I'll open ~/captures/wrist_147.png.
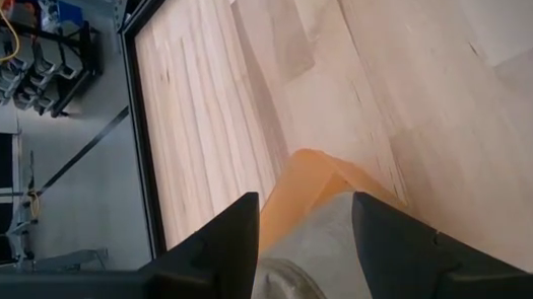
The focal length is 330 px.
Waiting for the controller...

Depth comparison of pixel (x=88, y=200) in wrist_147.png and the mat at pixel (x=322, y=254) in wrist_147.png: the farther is pixel (x=88, y=200) in wrist_147.png.
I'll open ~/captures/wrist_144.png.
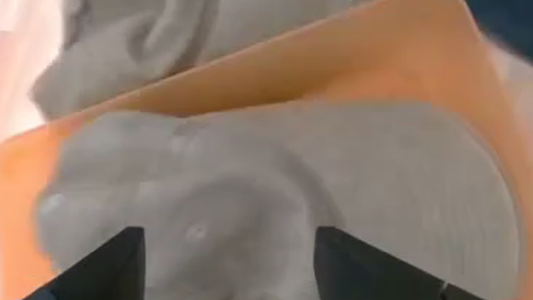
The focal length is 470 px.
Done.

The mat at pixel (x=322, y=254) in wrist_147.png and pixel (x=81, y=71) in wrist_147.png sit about 334.8 centimetres from each other.
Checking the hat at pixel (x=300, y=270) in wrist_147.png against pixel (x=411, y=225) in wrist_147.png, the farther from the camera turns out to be the hat at pixel (x=300, y=270) in wrist_147.png.
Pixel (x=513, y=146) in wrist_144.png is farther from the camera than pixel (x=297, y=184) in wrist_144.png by 4.9 centimetres.
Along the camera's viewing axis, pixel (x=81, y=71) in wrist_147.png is 300.9 centimetres out.
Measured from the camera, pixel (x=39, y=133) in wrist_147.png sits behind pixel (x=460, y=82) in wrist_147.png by 396.0 centimetres.
